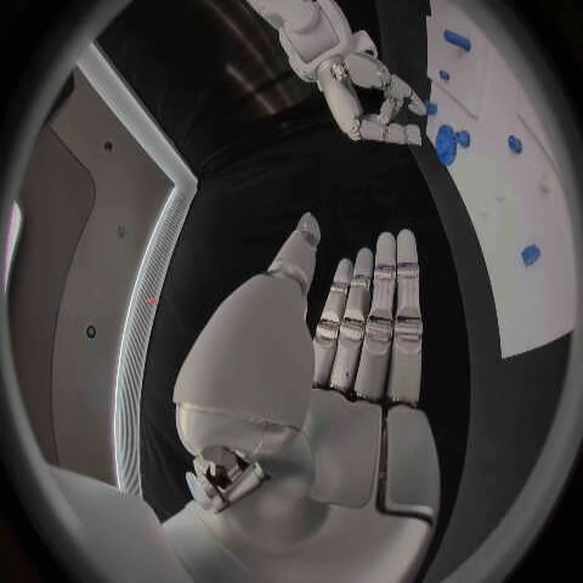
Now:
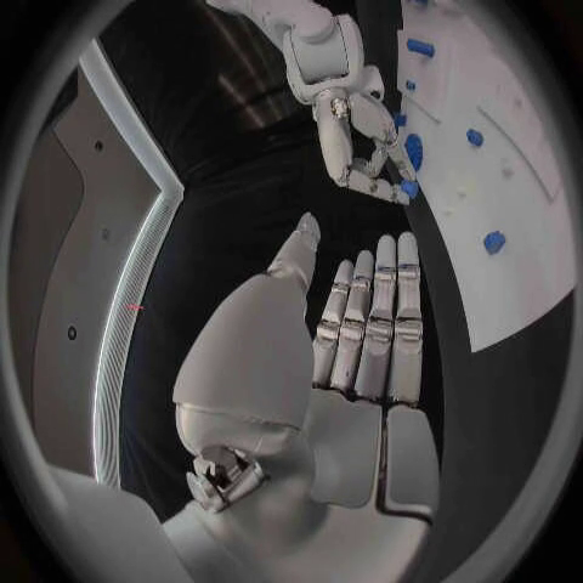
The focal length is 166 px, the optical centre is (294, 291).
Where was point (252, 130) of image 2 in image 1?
[263, 118]
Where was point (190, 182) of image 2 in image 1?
[203, 174]
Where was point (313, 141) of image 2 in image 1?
[328, 123]
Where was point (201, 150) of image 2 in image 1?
[212, 141]
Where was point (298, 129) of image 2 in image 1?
[312, 114]
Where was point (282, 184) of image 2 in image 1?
[299, 171]
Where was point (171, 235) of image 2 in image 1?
[187, 228]
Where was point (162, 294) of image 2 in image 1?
[180, 288]
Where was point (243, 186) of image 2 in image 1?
[258, 175]
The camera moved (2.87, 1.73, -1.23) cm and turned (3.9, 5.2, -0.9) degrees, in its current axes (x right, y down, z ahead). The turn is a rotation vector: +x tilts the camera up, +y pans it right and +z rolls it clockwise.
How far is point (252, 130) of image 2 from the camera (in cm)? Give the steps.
Match in image 1: (263, 118)
Lens distortion: too large to triangulate
Depth by eye ≈ 100.3 cm
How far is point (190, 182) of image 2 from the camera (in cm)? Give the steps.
Match in image 1: (203, 174)
Lens distortion: too large to triangulate
Depth by eye ≈ 134.6 cm
